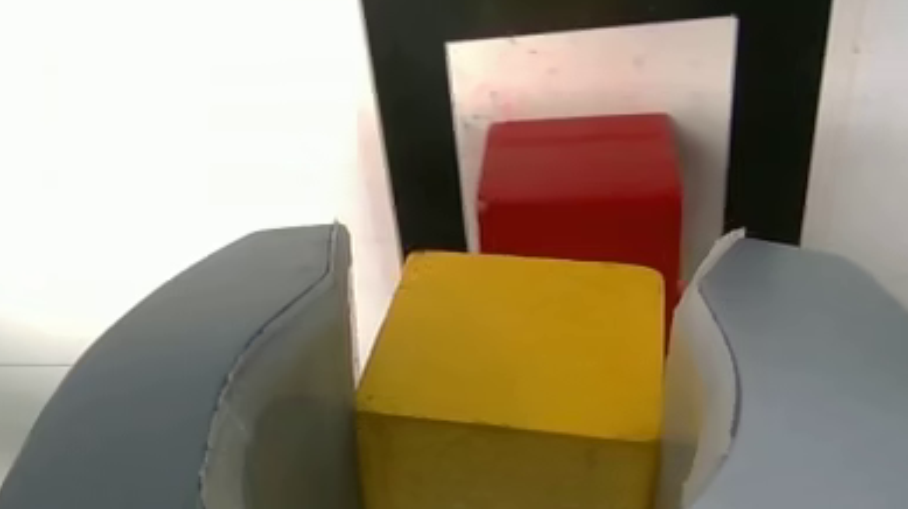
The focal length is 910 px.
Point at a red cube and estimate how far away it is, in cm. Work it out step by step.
Pixel: (587, 187)
Opposite edges: (479, 211), (680, 211)
Span in pixels = 680 − 479 = 201 px
Real span ≈ 3.9 cm
Distance from the camera = focal length × real span ÷ span in pixels = 910 × 3.9 ÷ 201 = 17.7 cm
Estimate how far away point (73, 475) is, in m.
0.081
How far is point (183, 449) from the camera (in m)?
0.081
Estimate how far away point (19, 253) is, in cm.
26.6
